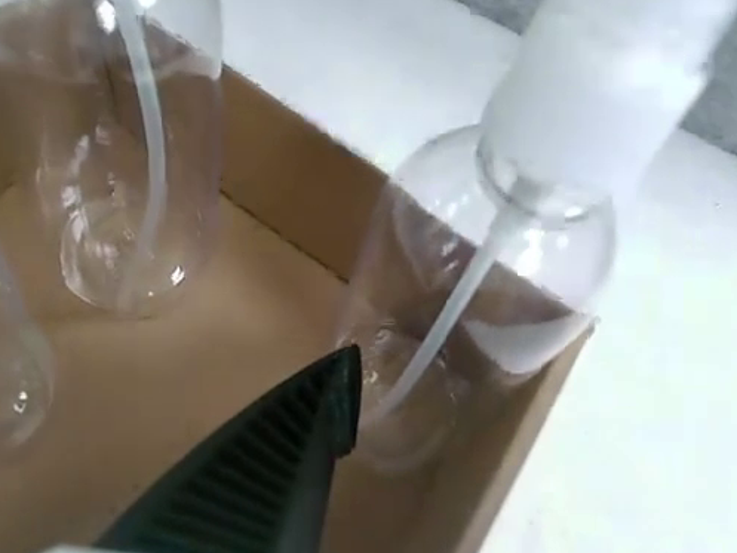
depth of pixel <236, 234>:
20.7 centimeters
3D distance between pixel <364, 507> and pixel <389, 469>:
1.2 centimeters
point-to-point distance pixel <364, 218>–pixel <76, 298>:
8.1 centimeters
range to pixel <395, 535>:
17.3 centimeters
